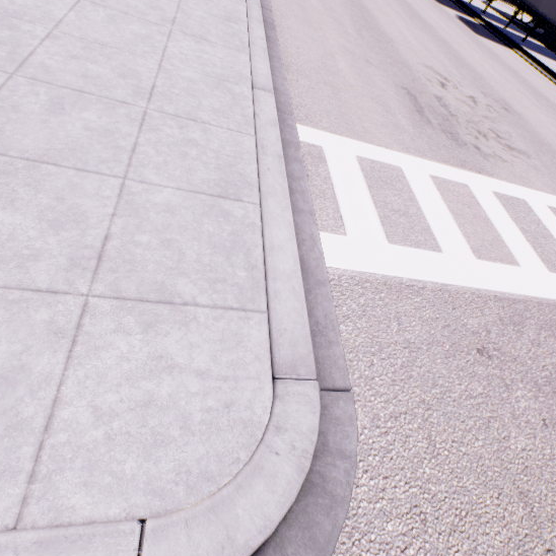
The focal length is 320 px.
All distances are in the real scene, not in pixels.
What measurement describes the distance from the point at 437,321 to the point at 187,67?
15.1 feet

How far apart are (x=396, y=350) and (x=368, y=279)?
83 cm

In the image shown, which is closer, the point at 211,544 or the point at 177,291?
the point at 211,544

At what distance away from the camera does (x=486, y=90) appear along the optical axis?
34.4ft

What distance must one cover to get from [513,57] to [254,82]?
19081mm

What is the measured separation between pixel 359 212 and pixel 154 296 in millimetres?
2881

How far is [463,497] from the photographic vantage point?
239 centimetres

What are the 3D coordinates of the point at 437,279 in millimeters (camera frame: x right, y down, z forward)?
(1914, 24, 3878)

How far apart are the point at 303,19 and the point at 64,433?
1059 cm

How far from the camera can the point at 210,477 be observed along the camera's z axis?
1.76 metres

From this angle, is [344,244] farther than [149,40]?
No

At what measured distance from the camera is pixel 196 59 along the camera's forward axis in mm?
4783

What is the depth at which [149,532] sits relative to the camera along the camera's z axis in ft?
5.03

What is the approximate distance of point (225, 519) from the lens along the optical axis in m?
1.65

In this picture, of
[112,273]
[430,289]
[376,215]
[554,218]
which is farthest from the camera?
[554,218]

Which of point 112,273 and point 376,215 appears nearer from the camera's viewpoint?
point 112,273

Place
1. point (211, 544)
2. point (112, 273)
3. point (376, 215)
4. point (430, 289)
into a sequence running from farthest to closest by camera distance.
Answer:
1. point (376, 215)
2. point (430, 289)
3. point (112, 273)
4. point (211, 544)

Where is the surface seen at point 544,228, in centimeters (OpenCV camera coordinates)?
(464, -85, 565)

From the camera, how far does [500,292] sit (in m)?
4.11

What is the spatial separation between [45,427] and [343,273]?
273 cm

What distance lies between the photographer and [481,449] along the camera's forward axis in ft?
8.78

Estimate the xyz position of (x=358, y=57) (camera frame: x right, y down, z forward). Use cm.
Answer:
(203, -554, 830)

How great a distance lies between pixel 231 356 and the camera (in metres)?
2.22
